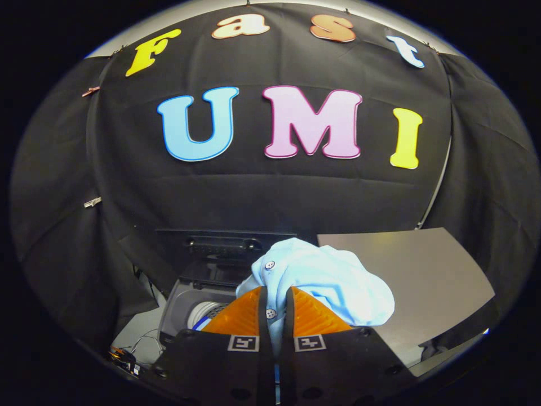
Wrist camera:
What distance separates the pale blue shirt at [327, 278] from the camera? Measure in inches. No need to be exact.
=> ~5 in.
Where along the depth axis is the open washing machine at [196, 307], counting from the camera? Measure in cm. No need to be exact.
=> ~48 cm.
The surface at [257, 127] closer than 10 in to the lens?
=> No.
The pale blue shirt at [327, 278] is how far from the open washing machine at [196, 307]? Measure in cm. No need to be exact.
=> ~55 cm.
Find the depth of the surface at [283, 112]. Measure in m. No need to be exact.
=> ~0.57 m.
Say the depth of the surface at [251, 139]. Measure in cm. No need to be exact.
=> ~62 cm.
